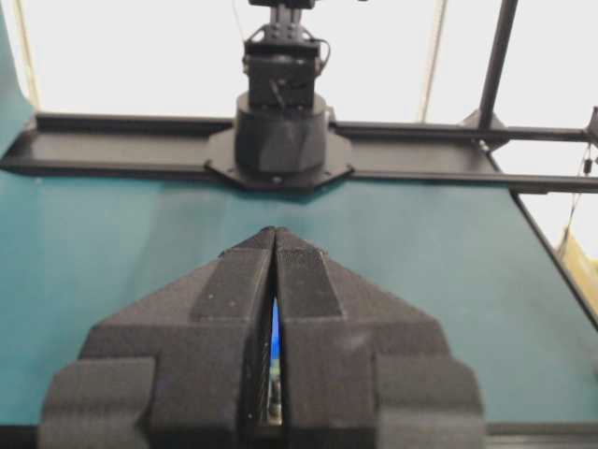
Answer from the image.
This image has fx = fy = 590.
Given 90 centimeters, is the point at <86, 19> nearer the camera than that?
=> nope
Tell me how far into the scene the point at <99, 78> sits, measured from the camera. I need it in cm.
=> 155.1
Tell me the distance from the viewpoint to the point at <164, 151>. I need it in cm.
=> 77.2
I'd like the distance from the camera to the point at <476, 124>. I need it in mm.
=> 859
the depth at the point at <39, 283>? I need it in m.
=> 0.531
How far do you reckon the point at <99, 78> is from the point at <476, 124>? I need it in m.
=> 1.058
